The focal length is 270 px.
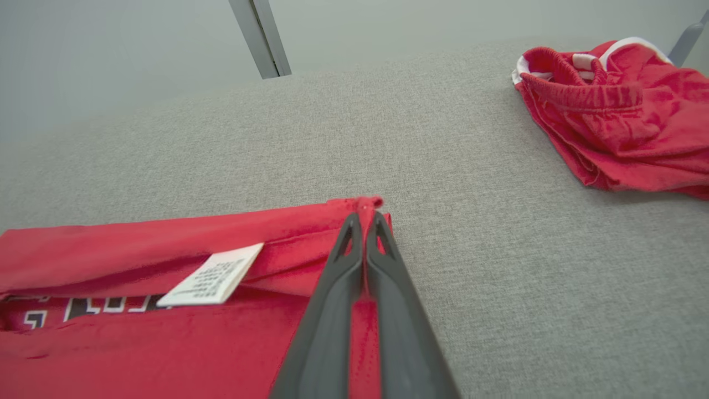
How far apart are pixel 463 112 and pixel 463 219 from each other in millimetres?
117

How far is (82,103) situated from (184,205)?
2.648 feet

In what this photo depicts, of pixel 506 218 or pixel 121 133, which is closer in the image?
pixel 506 218

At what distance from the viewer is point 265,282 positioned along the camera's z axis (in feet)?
0.439

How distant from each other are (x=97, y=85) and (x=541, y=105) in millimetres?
947

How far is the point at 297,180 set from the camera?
0.218m

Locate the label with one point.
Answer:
[213,275]

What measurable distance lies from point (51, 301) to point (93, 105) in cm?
79.4

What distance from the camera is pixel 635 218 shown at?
0.162 metres

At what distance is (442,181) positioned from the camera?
199 millimetres

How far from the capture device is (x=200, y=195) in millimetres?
224

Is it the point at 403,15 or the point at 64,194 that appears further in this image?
the point at 403,15

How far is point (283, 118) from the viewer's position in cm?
28.1

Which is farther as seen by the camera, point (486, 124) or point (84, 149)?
point (84, 149)

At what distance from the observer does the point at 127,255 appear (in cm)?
15.3

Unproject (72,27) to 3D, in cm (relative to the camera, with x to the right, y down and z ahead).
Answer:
(-62.1, -37.2, 56.1)

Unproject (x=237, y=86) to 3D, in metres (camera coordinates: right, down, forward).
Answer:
(-0.159, -0.152, 0.372)

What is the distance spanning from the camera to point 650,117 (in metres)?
0.159
